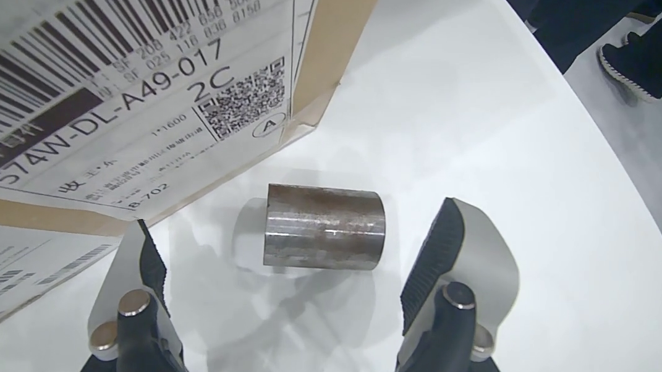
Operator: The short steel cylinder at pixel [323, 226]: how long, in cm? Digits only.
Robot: 5.1
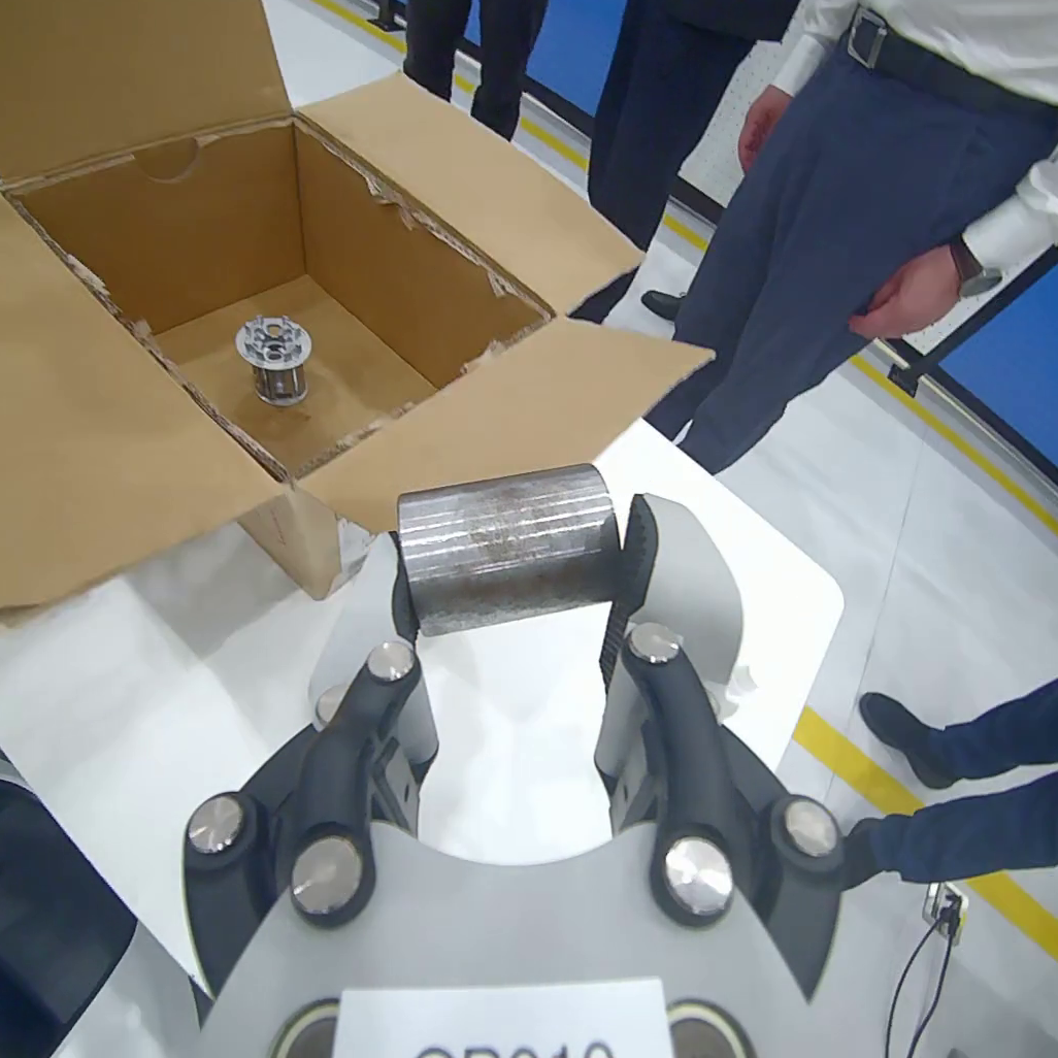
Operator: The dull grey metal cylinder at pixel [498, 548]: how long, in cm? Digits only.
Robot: 5.0
